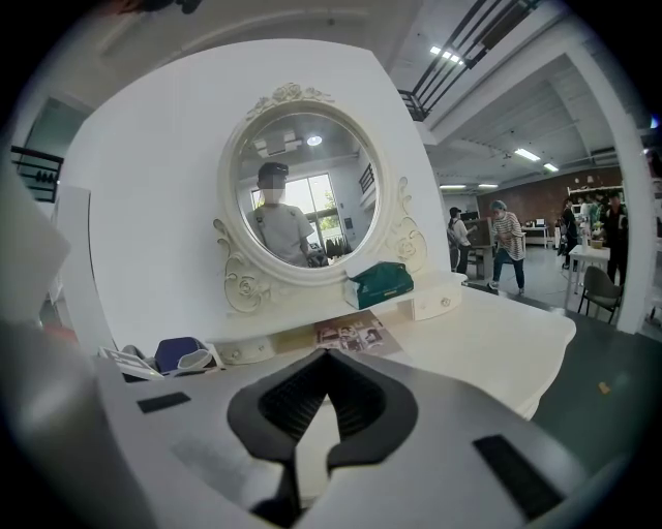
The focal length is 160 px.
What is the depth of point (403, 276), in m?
0.351
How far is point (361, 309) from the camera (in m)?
0.324
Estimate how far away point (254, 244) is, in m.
0.415
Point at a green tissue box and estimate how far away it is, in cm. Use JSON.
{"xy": [378, 283], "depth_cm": 33.2}
